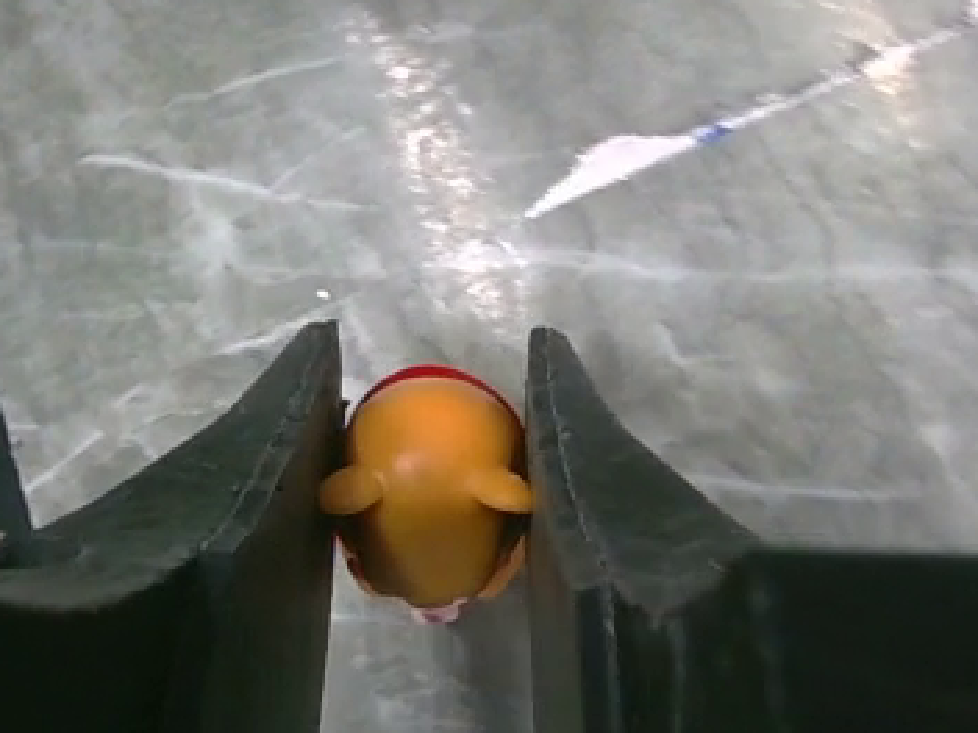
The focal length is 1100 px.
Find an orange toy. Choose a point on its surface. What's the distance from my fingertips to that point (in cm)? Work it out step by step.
Where the fingertips would meet: pixel (435, 355), depth ~ 14.9 cm
Orange toy: pixel (432, 495), depth ~ 11.8 cm
Forward = object depth - fingertip depth = 11.8 - 14.9 = -3.1 cm
Right of the fingertips ~ 0.1 cm
Down from the fingertips ~ 1.1 cm
Total distance = sqrt(forward**2 + right**2 + down**2) = sqrt((-3.1)**2 + 0.1**2 + 1.1**2) = 3.3 cm
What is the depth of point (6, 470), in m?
0.191
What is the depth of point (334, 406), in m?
0.124
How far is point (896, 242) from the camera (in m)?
0.150
